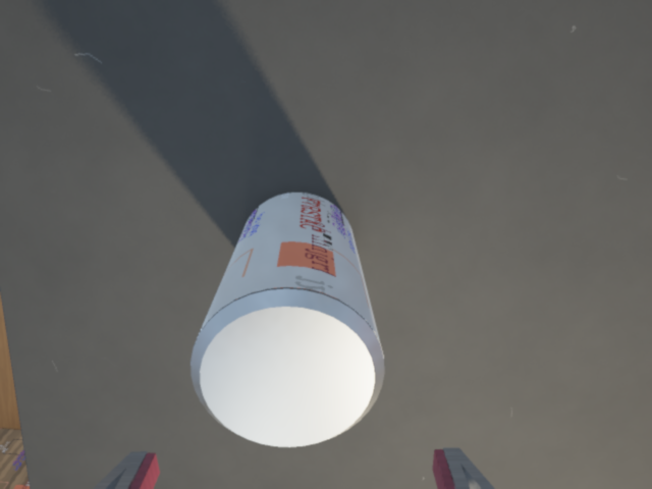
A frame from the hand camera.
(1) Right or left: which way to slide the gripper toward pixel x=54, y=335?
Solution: From what I can see, left.
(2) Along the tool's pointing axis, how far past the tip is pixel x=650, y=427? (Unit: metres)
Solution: That'd be 0.169 m.
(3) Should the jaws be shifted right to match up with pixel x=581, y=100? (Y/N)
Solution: Y
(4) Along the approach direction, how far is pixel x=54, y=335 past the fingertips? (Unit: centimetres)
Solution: Looks like 15.2 cm.
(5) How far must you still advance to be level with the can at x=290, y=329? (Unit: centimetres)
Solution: 3.5 cm ahead.
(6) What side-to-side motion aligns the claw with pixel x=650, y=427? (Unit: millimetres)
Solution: For pixel x=650, y=427: 251 mm right.
